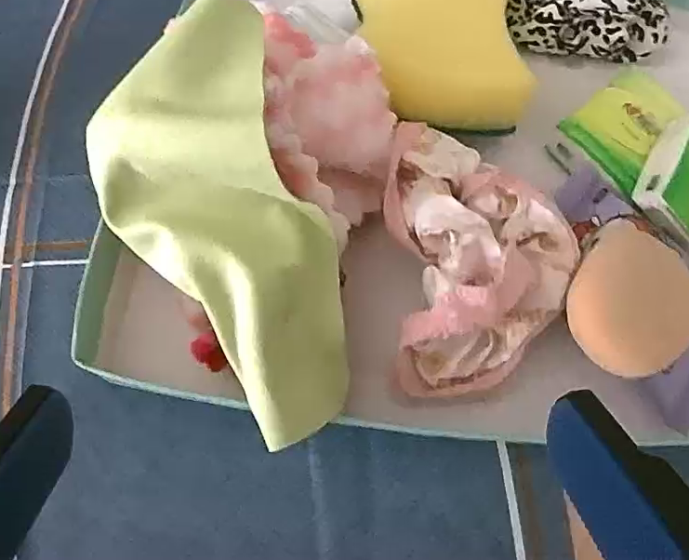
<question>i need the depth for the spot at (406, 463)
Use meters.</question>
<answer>0.195</answer>
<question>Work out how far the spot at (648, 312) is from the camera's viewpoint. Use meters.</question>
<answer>0.170</answer>
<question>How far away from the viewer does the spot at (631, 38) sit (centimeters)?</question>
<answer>24.2</answer>
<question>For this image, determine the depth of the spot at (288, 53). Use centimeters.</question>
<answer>18.9</answer>
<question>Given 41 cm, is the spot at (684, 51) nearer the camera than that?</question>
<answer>yes</answer>
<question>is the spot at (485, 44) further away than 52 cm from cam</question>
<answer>no</answer>
